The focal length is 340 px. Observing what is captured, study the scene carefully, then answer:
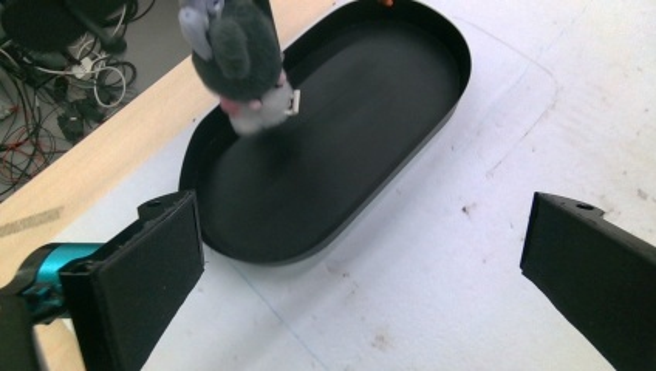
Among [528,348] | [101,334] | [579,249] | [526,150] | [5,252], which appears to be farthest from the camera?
[5,252]

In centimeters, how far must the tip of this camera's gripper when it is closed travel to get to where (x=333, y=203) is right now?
17.9

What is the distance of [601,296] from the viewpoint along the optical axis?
0.240 ft

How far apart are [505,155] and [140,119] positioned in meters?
0.368

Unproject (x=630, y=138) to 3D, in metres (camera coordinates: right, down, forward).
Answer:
(0.266, -0.042, 0.294)

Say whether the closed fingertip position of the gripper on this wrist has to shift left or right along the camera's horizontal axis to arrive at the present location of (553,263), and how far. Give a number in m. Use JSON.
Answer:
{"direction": "right", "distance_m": 0.049}

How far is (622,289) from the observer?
0.068 metres

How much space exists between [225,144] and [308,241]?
0.122 metres

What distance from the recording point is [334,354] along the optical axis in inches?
10.02

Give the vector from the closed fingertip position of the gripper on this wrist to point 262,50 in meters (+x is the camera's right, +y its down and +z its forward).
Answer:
(-0.051, -0.094, 0.099)

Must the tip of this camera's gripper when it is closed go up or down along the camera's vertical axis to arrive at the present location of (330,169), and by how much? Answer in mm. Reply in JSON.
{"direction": "up", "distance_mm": 22}

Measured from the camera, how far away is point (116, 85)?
44.04 inches

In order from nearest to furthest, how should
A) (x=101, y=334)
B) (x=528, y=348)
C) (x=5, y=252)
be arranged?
(x=101, y=334) < (x=528, y=348) < (x=5, y=252)

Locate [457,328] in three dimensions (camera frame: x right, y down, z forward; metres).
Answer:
(0.098, 0.109, 0.254)

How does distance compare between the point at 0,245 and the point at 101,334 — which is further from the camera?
the point at 0,245

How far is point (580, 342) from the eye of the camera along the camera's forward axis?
0.245 m

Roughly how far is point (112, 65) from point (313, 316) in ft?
4.179

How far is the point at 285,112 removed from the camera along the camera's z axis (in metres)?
0.263

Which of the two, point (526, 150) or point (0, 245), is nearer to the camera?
point (526, 150)

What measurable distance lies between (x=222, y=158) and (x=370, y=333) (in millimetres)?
199

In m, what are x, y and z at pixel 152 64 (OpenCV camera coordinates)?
(-0.612, -0.424, 1.162)

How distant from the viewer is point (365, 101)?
1.061 feet

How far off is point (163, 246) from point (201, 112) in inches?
12.22

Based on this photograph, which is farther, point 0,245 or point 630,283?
point 0,245

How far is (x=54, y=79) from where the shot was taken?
111.4cm

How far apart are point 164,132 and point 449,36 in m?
0.303

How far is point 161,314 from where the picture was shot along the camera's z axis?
74 millimetres
